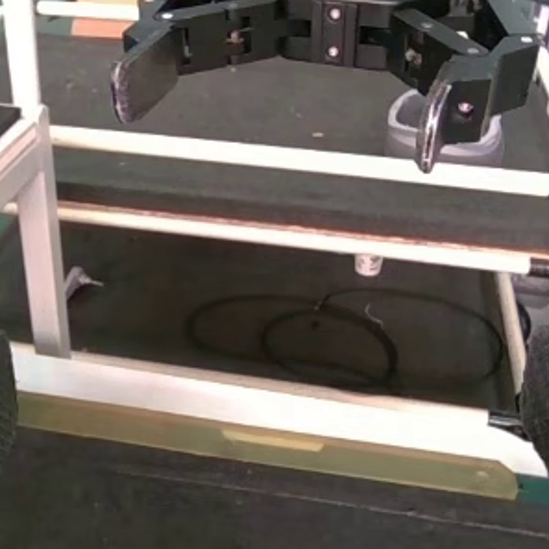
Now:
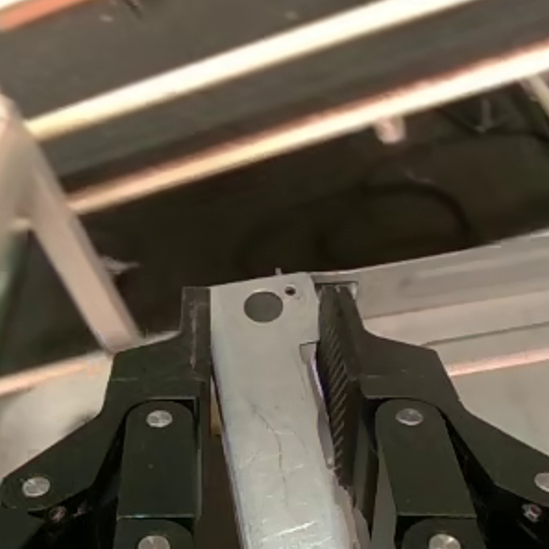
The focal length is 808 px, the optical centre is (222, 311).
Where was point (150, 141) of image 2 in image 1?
[153, 186]
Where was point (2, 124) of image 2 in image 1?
[30, 126]
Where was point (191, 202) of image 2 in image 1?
[172, 251]
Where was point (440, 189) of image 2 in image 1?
[386, 333]
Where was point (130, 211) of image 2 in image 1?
[113, 236]
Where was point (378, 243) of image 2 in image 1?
[313, 355]
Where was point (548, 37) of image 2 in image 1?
[511, 246]
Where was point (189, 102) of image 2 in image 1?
[200, 169]
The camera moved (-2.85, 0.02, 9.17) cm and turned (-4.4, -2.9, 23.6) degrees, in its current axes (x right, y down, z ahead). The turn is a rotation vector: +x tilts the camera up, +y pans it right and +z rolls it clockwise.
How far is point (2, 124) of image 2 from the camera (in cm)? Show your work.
Same point in image 1: (30, 126)
Lens distortion: small
Without the rotation = (30, 126) rotated by (4.4, 2.9, -23.6) degrees = (-2, 149)
Parallax in y = 149 - 124 = 25 px
Pixels from centre = 149 - 311 = -162 px
Depth = (focal length × move down - pixels from centre × move ahead) / parallax = (808 × 0.02 - (-162) × 9.17) / 25 = (16.16 - (-1485.54)) / 25 = 1501.7 / 25 = 60.1 cm
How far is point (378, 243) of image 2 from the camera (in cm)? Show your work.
Same point in image 1: (313, 355)
Lens distortion: small
Without the rotation = (313, 355) rotated by (4.4, 2.9, -23.6) degrees = (351, 246)
Parallax in x = 351 - 378 = -27 px
Pixels from centre = 351 - 222 = 129 px
Depth = (focal length × move right - pixels from centre × move ahead) / parallax = (808 × (-2.85) - 129 × 9.17) / (-27) = (-2302.8 - 1182.93) / (-27) = -3485.73 / (-27) = 129.1 cm
